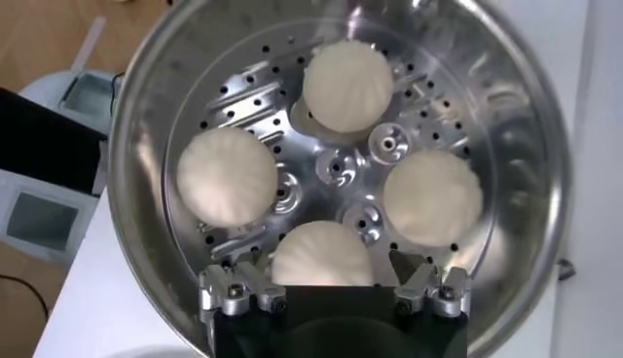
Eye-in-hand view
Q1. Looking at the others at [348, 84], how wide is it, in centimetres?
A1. 7.3 cm

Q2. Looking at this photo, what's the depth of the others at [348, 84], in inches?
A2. 9.7 in

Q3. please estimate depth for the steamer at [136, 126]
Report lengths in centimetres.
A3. 21.2 cm

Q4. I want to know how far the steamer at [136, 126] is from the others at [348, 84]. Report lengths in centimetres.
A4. 15.4 cm

